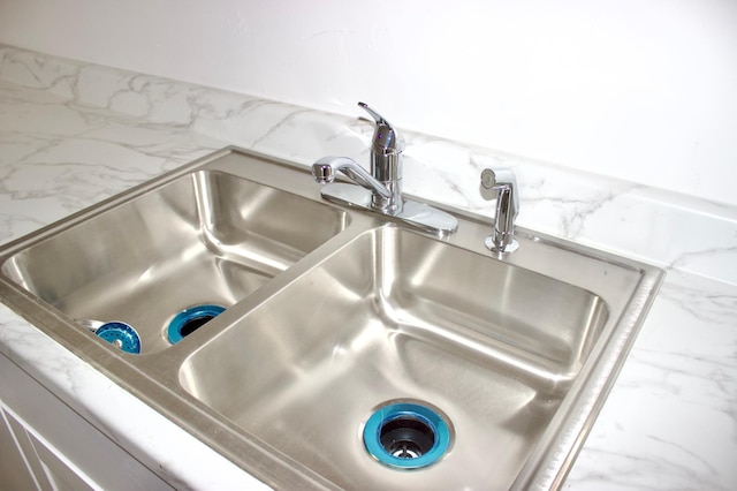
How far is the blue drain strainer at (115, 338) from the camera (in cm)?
92.2
